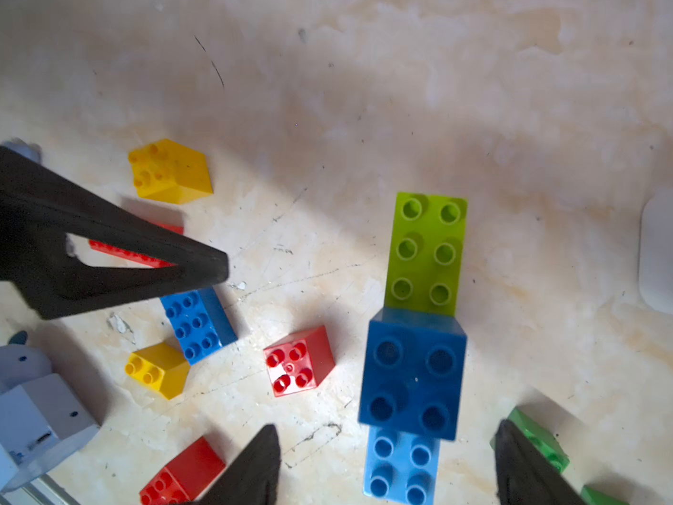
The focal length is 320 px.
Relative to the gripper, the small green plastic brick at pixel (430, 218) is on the right.
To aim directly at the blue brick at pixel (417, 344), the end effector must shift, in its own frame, up.
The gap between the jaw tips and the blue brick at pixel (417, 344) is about 3 centimeters.
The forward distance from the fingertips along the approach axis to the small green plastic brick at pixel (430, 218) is 7 centimeters.
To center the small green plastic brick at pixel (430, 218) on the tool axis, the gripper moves 2 centimeters right and 4 centimeters up.
